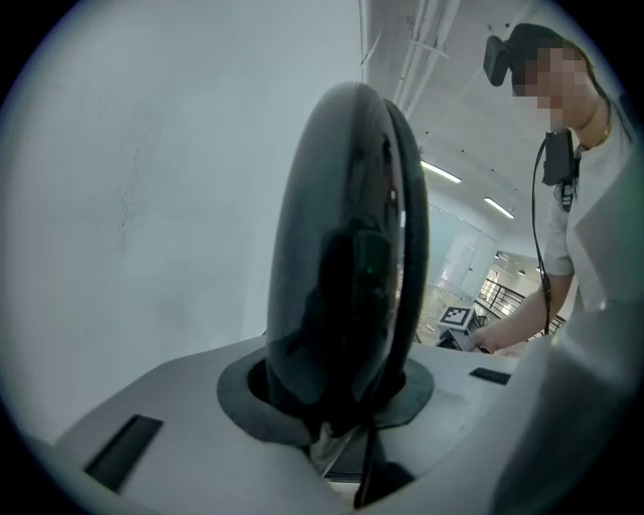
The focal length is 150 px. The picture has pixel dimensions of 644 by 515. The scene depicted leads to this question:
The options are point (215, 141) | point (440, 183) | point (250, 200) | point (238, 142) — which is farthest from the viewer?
point (440, 183)

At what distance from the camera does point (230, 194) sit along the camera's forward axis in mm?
301

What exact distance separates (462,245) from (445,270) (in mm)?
871

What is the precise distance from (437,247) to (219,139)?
492.0cm

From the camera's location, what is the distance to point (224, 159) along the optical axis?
0.245 meters

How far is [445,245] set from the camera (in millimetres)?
3619

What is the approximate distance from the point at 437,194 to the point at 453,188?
0.565 meters

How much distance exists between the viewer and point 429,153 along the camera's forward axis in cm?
286.9

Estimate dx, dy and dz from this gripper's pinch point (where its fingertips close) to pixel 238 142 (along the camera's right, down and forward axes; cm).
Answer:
(-18.3, -29.7, 14.5)

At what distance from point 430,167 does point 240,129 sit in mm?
3860

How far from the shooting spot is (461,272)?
11.655ft

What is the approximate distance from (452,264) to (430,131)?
354.4 centimetres

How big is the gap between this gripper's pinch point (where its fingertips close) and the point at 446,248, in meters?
5.012

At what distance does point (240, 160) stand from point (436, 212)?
4.806m

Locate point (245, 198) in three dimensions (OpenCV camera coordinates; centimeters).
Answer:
(-19.4, -14.7, 35.0)

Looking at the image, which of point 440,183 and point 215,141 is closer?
point 215,141

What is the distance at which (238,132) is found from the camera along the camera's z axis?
24.2 centimetres

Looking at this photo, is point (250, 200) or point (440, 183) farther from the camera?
point (440, 183)

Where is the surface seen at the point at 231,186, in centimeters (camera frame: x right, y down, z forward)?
(-19.9, -15.6, 29.4)

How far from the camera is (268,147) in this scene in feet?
1.134

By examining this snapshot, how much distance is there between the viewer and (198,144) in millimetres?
178

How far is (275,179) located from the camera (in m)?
0.443

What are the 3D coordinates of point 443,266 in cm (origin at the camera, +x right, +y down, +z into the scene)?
(354.1, 28.2, 371.6)

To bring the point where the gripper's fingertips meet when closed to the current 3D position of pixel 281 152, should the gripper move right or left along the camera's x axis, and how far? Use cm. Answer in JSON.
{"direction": "left", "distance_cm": 13.2}

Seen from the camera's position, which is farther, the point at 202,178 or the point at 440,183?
the point at 440,183

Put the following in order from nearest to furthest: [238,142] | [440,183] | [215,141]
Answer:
[215,141], [238,142], [440,183]
